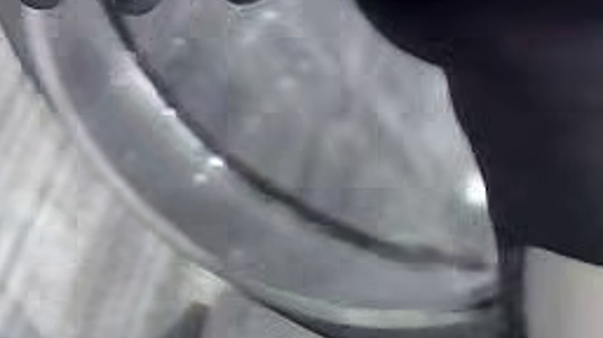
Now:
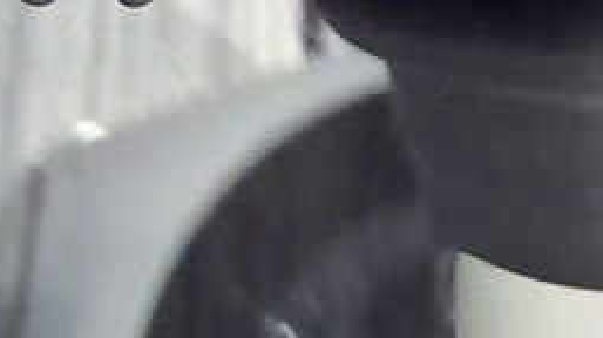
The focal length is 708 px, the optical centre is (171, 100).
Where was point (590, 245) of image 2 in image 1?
on the gripper
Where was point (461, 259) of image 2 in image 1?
on the gripper
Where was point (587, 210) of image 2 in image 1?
on the gripper
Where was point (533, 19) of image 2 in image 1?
on the gripper
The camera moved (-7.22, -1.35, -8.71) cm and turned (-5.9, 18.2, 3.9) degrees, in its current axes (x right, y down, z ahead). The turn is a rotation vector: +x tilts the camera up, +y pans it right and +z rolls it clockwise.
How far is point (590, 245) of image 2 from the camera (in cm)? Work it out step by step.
In image 1: it moves with the camera, so can't triangulate
Estimated depth ~ 6.5 cm
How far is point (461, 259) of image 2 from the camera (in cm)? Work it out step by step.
In image 1: it moves with the camera, so can't triangulate
Estimated depth ~ 8.1 cm
